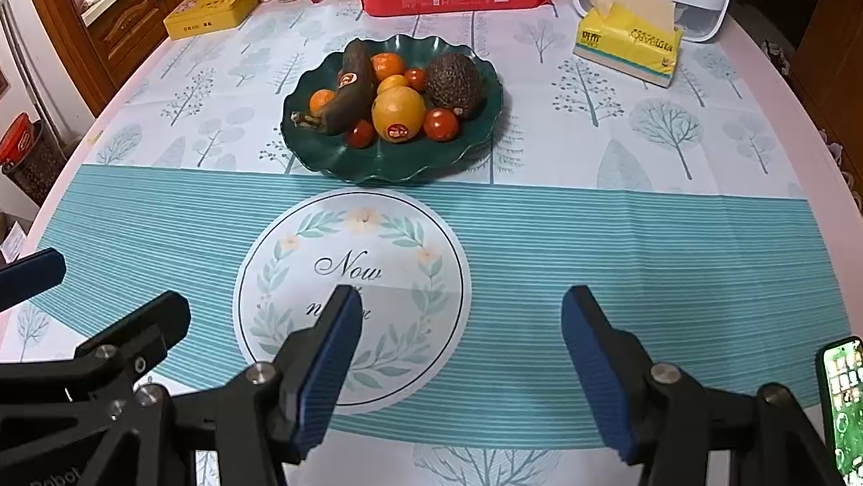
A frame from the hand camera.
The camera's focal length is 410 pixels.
Input: Suppose the image were accidentally flipped top-to-bottom. On which side of centre would the tissue pack then be, right or left?
Output: Right.
Input: Would you need to subtract from the tissue pack's x-coordinate to reach the centre's x?
Output: Yes.
Input: Suppose the image is cut in two down the middle and only the right piece is saved. Is the part of the yellow tin at [211, 12] in the saved piece?
Output: No.
